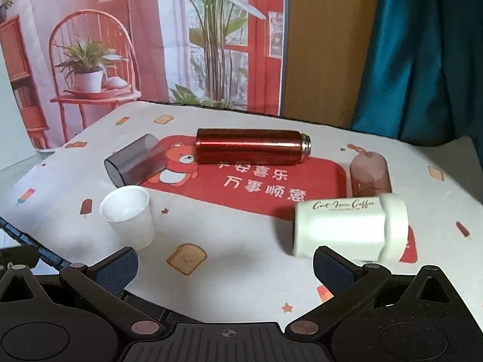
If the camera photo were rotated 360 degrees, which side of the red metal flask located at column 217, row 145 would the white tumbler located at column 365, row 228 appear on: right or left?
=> right
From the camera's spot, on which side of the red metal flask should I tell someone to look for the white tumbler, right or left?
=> right
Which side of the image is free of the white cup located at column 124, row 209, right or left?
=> right
